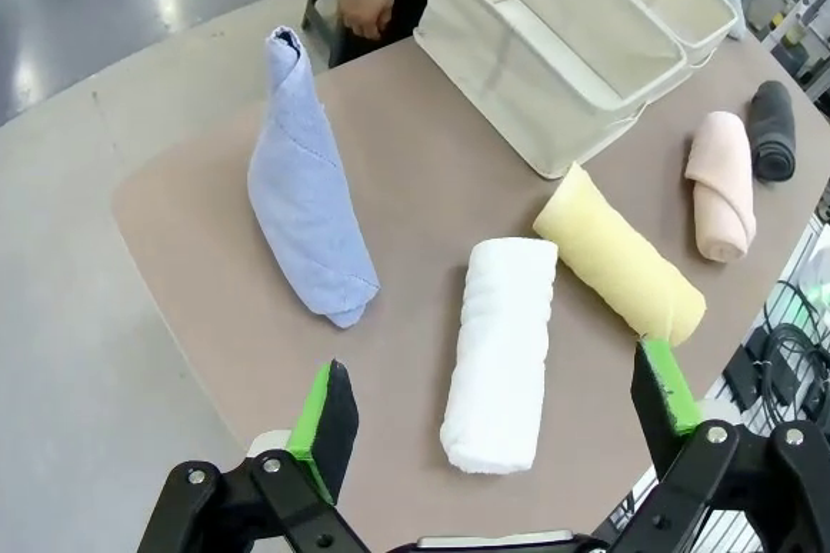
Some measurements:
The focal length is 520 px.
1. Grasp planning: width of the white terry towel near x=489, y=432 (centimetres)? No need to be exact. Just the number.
8
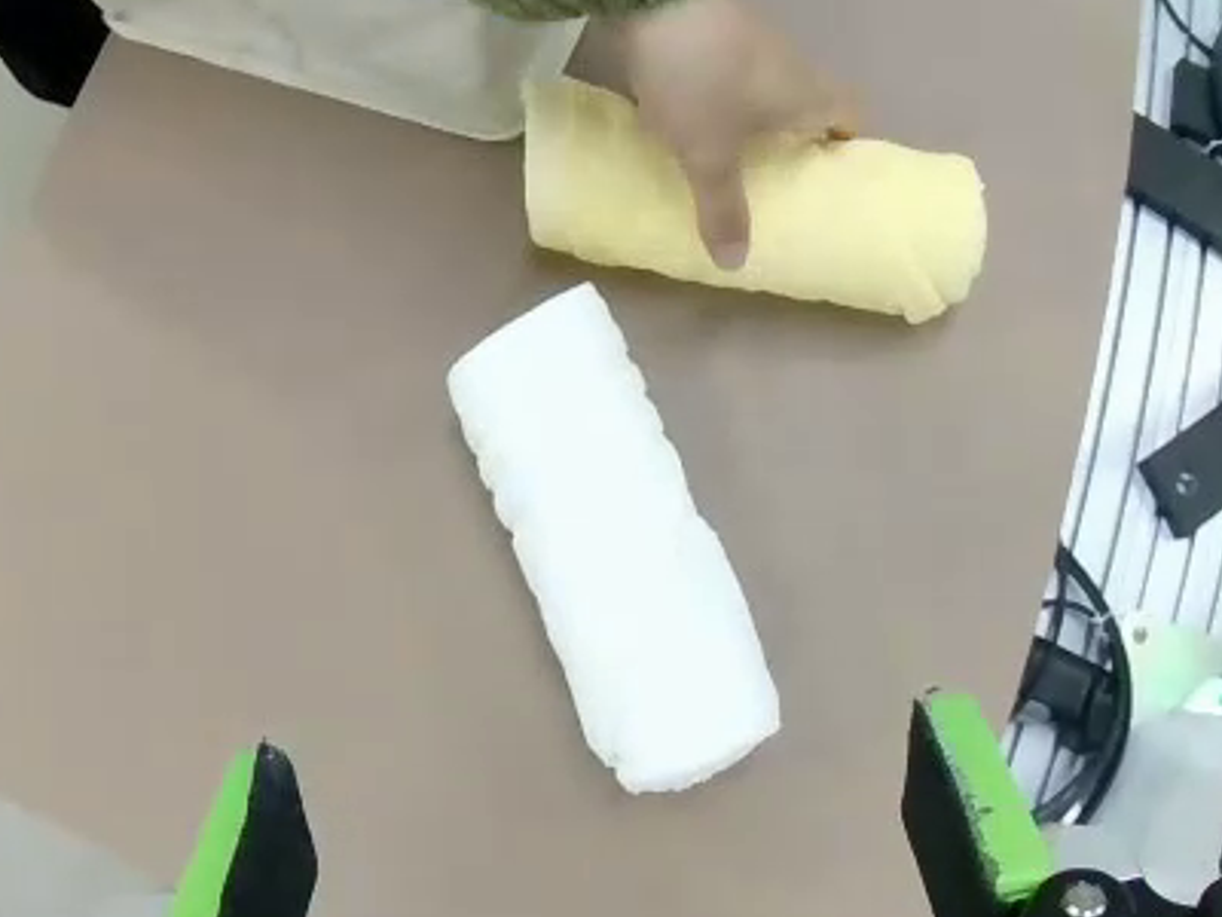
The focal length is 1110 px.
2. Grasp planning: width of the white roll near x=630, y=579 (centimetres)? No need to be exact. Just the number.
8
